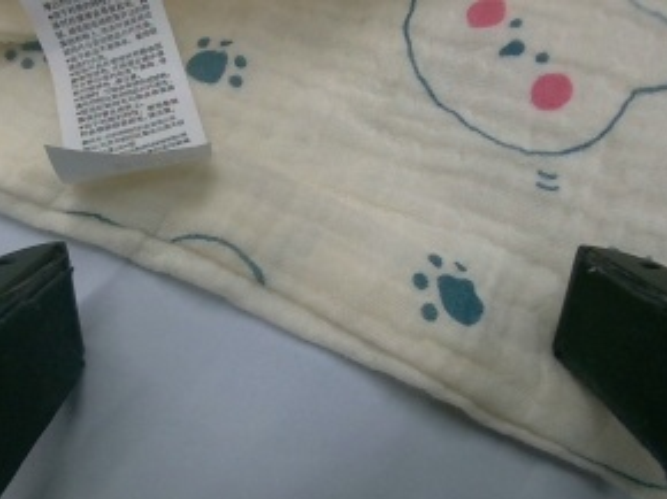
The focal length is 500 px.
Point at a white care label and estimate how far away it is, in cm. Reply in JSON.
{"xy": [113, 88], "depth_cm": 12.5}
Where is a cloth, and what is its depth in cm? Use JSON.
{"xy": [350, 148], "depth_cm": 12.2}
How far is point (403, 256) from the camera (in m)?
0.11
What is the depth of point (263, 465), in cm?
9.3
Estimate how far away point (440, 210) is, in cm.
11.4
